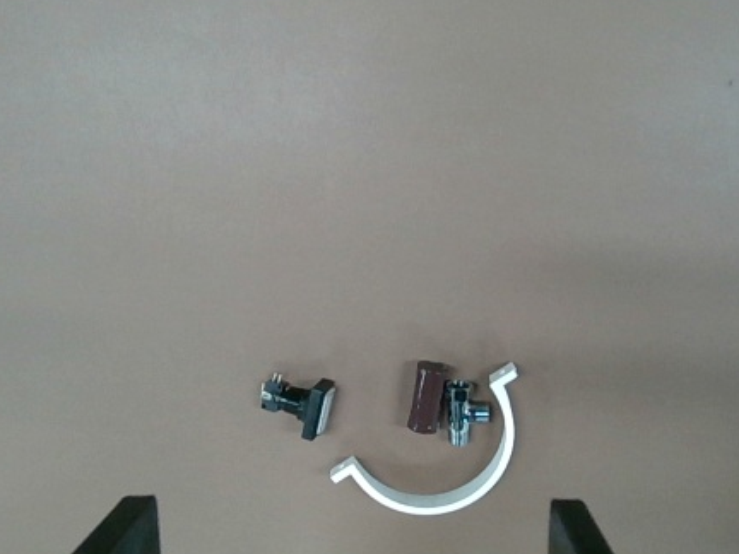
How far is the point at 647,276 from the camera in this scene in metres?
0.581

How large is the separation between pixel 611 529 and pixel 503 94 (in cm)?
42.1

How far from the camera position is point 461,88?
22.32 inches

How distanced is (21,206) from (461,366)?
1.407 feet

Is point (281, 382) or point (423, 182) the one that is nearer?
point (423, 182)

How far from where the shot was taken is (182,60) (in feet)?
1.910

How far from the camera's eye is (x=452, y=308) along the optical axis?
23.64 inches

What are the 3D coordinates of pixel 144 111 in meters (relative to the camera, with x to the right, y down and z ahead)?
(-0.198, -0.145, 0.592)

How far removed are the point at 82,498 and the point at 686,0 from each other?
0.719 metres

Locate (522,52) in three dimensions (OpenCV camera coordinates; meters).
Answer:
(0.130, -0.190, 0.557)

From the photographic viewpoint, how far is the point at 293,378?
24.57 inches

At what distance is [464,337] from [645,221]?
0.190 metres

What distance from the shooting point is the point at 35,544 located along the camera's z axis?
2.217 ft

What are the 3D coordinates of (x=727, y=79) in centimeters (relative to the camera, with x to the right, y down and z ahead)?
(30.3, -16.7, 54.7)

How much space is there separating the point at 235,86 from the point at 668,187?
38.6 cm

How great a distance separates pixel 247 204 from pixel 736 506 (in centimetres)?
54.0

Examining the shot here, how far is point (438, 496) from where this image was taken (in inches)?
24.66

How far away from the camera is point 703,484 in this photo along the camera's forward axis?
610 millimetres

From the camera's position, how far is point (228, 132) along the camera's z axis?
0.590 metres

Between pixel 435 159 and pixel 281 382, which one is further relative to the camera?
pixel 281 382
